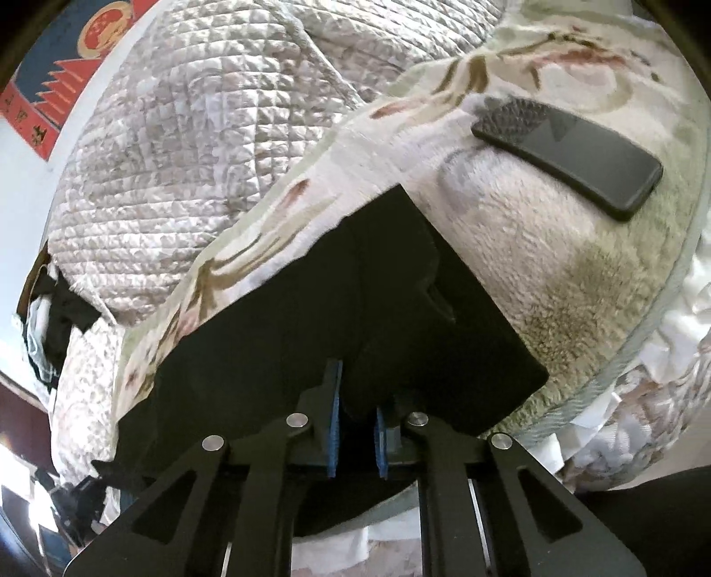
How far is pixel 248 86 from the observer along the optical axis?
1.072 ft

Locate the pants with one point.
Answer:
[310,310]

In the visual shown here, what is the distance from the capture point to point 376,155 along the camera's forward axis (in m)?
0.272

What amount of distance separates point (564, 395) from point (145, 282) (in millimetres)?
725

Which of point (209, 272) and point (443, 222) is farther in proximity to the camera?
point (209, 272)

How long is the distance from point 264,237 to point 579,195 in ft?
1.150

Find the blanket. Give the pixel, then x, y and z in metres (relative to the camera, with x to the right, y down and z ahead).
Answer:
(533, 266), at (0.095, -0.017, 0.122)

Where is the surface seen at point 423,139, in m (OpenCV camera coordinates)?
(0.068, -0.155, 0.229)

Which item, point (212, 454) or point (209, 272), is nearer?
point (212, 454)

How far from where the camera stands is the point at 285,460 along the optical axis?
6.2 cm

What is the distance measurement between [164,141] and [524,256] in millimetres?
581

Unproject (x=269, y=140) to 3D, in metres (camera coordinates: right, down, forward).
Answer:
(-0.155, -0.288, 0.426)

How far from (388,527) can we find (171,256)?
603 millimetres

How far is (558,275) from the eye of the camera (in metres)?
0.111

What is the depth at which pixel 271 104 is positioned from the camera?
377 millimetres

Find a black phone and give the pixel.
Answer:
[573,156]

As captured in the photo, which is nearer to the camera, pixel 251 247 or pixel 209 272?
pixel 251 247

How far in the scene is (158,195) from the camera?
434 mm

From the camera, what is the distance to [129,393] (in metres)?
0.390

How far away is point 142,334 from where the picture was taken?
50.5cm
